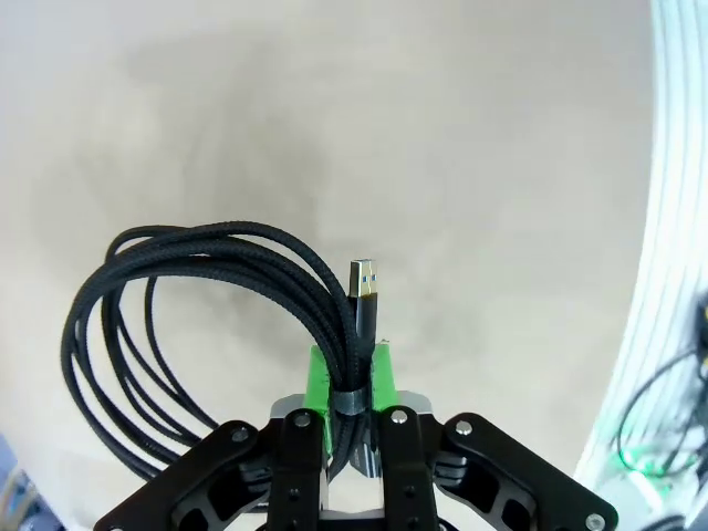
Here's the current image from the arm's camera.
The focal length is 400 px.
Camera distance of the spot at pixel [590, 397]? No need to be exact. 24 cm.
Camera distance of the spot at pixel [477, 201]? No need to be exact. 20 cm.
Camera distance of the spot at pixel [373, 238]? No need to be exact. 21 cm.
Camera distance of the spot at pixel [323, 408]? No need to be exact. 11 cm.
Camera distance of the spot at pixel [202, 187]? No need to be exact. 20 cm.
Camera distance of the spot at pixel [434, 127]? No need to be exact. 18 cm.
